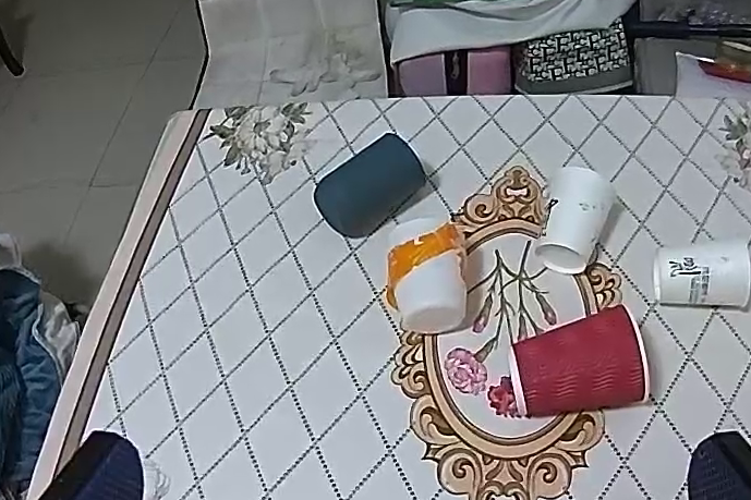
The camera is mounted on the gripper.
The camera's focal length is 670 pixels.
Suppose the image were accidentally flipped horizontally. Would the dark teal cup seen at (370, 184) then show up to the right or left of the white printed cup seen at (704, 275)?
right

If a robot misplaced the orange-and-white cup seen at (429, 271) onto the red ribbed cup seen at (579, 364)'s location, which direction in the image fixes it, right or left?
left

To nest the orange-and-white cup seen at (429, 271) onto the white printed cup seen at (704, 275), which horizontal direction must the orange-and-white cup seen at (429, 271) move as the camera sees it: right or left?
right

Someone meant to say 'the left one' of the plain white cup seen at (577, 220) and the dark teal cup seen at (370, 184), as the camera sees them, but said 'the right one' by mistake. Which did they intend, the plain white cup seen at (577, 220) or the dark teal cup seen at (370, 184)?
the dark teal cup

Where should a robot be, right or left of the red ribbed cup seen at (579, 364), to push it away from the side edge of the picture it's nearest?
right

